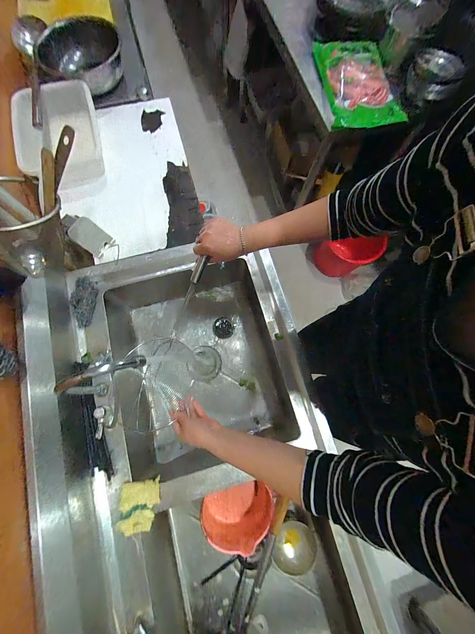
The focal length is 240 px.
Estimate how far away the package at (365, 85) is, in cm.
79.7
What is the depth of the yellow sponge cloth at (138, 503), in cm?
51.8
